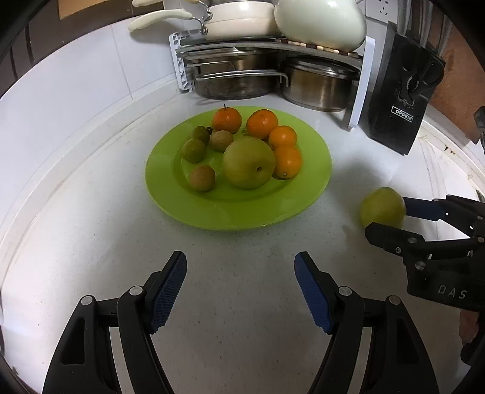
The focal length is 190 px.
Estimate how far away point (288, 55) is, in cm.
28.7
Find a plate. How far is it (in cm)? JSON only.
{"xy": [315, 179], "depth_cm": 17.8}
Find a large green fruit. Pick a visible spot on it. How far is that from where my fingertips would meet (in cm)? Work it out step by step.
Where the fingertips would meet: pixel (240, 254), depth ≈ 13.1 cm
Large green fruit: pixel (249, 163), depth ≈ 15.8 cm
Ahead = object depth − fingertip depth = 15.8 − 13.1 = 2.7 cm
Right of the fingertips ≈ 0.8 cm
Down from the fingertips ≈ -7.1 cm
Total distance = √(ahead² + right² + down²) = √(2.7² + 0.8² + (-7.1)²) = 7.6 cm
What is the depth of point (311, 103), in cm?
29.8
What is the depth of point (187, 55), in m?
0.286
